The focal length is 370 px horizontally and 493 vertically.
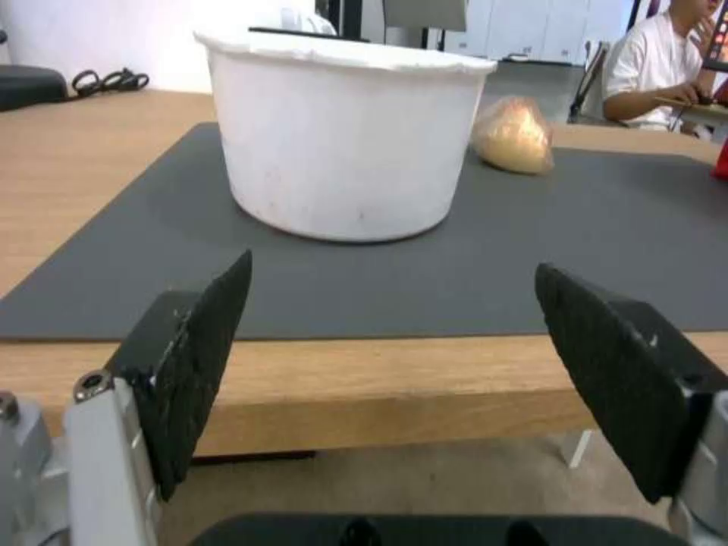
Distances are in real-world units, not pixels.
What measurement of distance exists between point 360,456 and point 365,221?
0.950m

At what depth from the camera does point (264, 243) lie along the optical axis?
251 millimetres

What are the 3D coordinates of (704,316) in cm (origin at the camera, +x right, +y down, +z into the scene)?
(21.6, 1.9, 22.8)

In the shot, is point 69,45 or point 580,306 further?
point 69,45

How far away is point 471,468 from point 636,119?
1.553 metres

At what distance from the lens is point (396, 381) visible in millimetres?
176

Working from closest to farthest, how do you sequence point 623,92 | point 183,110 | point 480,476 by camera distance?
1. point 183,110
2. point 480,476
3. point 623,92

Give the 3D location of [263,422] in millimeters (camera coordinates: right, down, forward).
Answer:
(-44, 49, 166)

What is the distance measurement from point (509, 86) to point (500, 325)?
314.1cm

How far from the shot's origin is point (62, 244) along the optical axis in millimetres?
235

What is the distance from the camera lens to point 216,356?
0.341 feet

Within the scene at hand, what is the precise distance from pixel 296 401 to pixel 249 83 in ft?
0.456

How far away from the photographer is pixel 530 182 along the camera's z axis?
0.404m

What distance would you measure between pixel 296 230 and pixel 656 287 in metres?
0.249

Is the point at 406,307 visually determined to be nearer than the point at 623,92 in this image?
Yes

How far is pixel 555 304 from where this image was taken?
4.65 inches

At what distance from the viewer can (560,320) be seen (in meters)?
0.116

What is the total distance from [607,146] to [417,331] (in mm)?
588

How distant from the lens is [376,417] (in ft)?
0.571

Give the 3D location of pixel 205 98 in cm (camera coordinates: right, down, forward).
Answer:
(-27.4, -23.5, 65.1)

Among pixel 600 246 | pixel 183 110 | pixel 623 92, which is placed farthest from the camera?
pixel 623 92

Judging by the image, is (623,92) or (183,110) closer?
(183,110)

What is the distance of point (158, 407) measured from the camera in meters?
0.077
